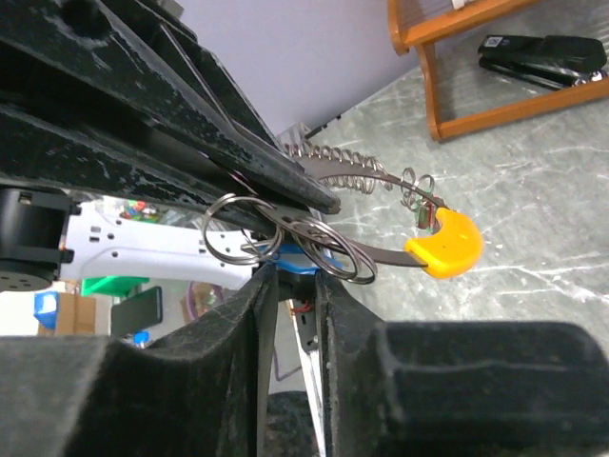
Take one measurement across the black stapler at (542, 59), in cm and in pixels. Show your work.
Real size ≈ 5.7 cm
Edge pixels: (542, 38), (542, 86)
Apparent size = 86 − 38 = 48 px
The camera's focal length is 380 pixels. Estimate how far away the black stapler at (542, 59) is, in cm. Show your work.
Distance = focal length × real size ÷ apparent size = 380 × 5.7 ÷ 48 = 45.1 cm
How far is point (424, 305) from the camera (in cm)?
47.6
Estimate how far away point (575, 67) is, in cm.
41.3
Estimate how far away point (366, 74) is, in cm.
62.2
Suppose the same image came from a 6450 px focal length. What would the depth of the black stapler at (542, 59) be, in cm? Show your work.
Distance = focal length × real size ÷ apparent size = 6450 × 5.7 ÷ 48 = 765.9 cm
